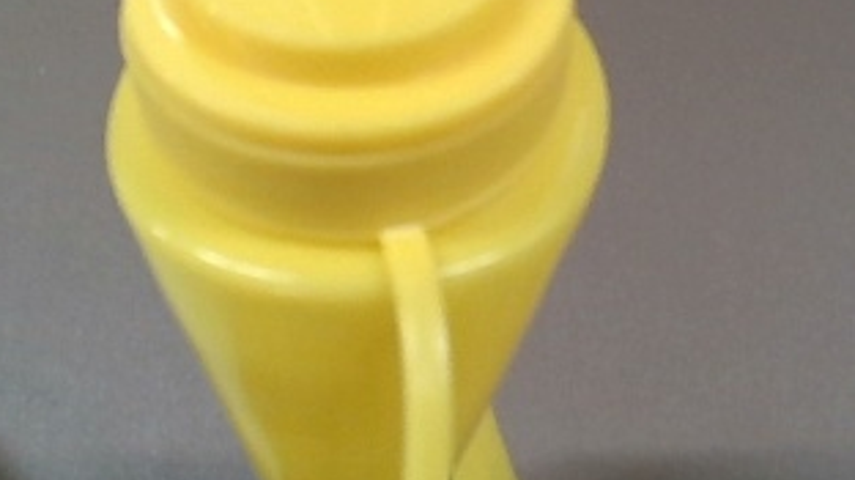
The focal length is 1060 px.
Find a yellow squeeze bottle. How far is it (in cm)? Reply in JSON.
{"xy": [357, 122], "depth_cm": 9.1}
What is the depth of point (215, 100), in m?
0.092
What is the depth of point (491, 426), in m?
0.237
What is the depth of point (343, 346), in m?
0.099
